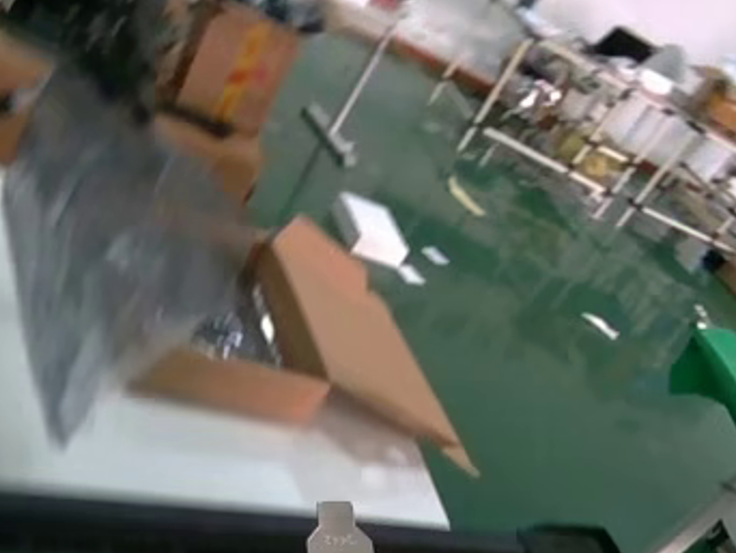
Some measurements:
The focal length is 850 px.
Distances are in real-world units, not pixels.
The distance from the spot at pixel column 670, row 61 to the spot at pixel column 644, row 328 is 1.57 metres.
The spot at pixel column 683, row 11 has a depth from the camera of 5.29 metres.
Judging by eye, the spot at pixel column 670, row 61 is 4.55 metres from the camera.
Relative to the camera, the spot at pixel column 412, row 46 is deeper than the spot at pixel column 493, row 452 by 2.75 metres.
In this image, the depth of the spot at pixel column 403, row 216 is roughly 3.37 metres.
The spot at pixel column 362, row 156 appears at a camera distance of 3.68 metres.
